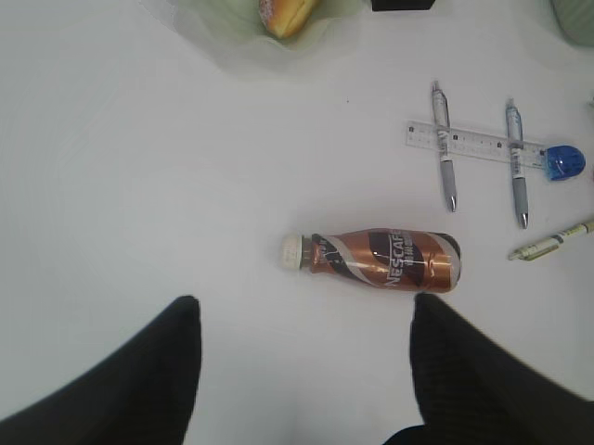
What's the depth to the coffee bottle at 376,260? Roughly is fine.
~41 cm
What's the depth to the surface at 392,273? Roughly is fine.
~41 cm
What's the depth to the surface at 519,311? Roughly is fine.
~47 cm
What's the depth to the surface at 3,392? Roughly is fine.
~40 cm
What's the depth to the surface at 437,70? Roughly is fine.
~52 cm
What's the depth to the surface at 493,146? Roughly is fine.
~50 cm
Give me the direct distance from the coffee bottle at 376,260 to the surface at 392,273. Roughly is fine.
~2 cm
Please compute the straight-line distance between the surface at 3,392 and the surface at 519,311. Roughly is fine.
~49 cm
